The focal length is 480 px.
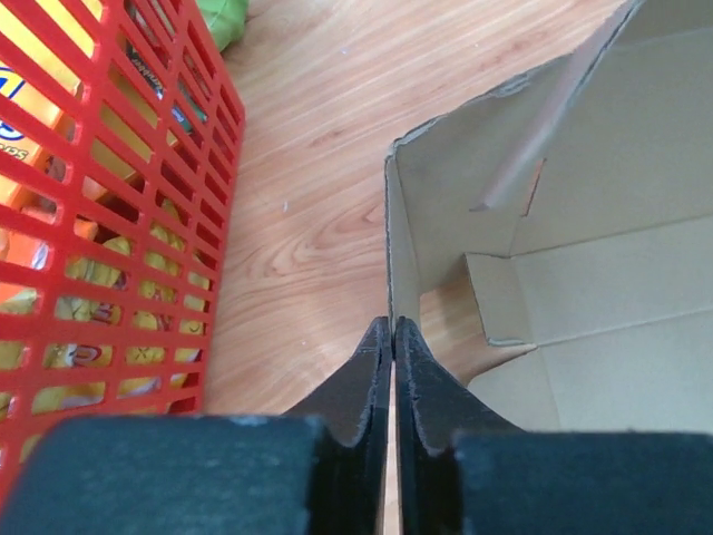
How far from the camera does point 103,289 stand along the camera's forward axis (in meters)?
0.198

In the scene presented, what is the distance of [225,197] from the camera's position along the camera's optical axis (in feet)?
1.060

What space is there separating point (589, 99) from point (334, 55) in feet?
0.798

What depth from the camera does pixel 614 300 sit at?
0.935 feet

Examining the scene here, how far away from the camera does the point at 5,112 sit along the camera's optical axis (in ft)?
0.477

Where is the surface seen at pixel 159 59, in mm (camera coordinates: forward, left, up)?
(234, 92, 98)

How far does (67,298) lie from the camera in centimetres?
18.1

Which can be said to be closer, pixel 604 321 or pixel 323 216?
pixel 604 321

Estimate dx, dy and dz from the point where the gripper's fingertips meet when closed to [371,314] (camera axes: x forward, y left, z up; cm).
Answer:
(16.6, 0.1, -1.2)

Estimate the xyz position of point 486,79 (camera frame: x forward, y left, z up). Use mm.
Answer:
(336, -93, 134)

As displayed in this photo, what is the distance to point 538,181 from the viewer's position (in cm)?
21.1

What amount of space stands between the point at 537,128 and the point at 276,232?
0.685 feet

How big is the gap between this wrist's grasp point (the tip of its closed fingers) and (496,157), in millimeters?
83

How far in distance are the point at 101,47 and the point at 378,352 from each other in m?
0.157

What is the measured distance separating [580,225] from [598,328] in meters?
0.066

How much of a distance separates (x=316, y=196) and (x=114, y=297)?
0.163 metres

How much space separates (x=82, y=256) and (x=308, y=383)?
163 millimetres

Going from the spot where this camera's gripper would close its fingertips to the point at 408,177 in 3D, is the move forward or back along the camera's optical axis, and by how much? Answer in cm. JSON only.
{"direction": "forward", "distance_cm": 2.6}

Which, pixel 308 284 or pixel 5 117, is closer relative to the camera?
pixel 5 117

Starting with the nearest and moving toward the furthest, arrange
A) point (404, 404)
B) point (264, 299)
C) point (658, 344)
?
point (404, 404), point (658, 344), point (264, 299)

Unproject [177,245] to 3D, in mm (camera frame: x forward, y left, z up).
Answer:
(266, 95, 12)

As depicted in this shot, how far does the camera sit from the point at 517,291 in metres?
0.293

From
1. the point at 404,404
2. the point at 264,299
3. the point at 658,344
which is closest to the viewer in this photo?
the point at 404,404

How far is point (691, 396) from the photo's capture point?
10.45 inches

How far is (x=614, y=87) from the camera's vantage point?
0.512 ft

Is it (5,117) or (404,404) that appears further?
(5,117)

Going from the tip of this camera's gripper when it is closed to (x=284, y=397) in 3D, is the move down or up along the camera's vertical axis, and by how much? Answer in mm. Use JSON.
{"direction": "down", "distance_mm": 64}
